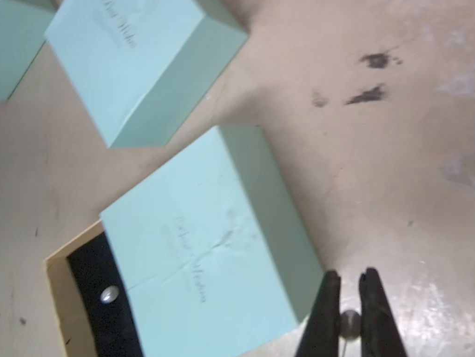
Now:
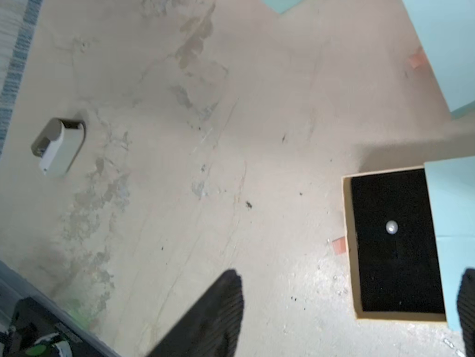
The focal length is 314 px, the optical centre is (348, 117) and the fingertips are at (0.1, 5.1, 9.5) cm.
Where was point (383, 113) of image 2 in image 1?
[110, 165]
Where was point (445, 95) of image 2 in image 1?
[101, 131]
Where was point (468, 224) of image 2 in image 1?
[147, 264]
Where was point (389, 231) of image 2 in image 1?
[104, 301]
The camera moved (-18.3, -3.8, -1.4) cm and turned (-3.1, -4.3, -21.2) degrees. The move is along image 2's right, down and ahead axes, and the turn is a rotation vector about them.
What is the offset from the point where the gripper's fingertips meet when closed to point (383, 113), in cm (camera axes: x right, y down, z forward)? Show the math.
Same point in image 1: (110, 165)
Lens distortion: small
Without the rotation = (110, 165) rotated by (3.1, 4.3, 21.2) degrees = (146, 66)
Shift in x = 146 − 383 = -237 px
Pixels from centre = 146 − 348 = -202 px
Depth = (focal length × move right − pixels from centre × move ahead) / shift = (314 × (-18.3) − (-202) × (-1.4)) / (-237) = (-5746.2 − 282.8) / (-237) = -6029 / (-237) = 25.4 cm
Right of the camera = (x − centre x) × depth / focal length = (383 − 348) × 25.4 / 314 = 2.8 cm
Down from the camera = (y − centre y) × depth / focal length = (113 − 117) × 25.4 / 314 = -0.3 cm
Offset = (right, down, depth) − fingertips = (2.8, -0.3, 25.4) − (0.1, 5.1, 9.5) = (2.7, -5.4, 15.9) cm
Between the fingers? no
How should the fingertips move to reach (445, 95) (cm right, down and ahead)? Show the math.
Same point in image 1: (101, 131)
Lens distortion: small
Without the rotation = (101, 131) rotated by (3.1, 4.3, 21.2) degrees = (149, 32)
Shift in x = 149 − 445 = -296 px
Pixels from centre = 149 − 348 = -199 px
Depth = (focal length × move right − pixels from centre × move ahead) / shift = (314 × (-18.3) − (-199) × (-1.4)) / (-296) = (-5746.2 − 278.6) / (-296) = -6024.8 / (-296) = 20.4 cm
Right of the camera ≈ 6.4 cm
Down from the camera ≈ -1.3 cm
Offset = (right, down, depth) − fingertips = (6.4, -1.3, 20.4) − (0.1, 5.1, 9.5) = (6.3, -6.4, 10.9) cm
Between the fingers? no
